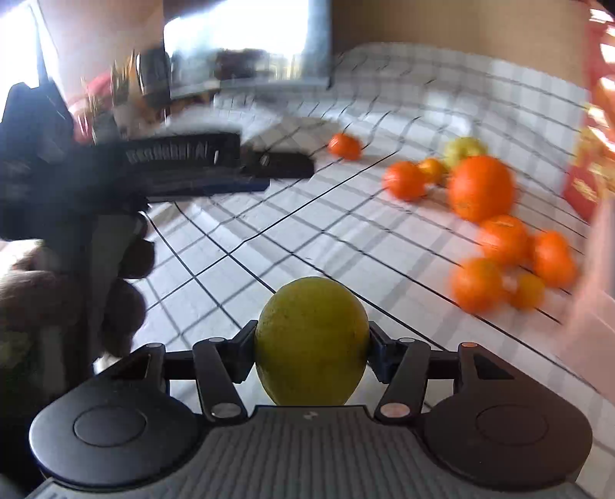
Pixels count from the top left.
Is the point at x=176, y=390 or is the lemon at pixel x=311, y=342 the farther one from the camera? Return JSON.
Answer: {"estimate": "point at x=176, y=390"}
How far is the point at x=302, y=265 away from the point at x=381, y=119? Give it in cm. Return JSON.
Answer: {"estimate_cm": 29.5}
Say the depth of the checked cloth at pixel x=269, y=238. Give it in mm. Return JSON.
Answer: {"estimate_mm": 271}
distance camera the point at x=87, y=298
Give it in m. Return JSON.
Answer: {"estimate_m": 0.100}
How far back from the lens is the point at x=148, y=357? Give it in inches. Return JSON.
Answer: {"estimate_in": 2.9}
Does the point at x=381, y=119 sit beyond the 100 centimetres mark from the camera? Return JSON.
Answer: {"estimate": false}
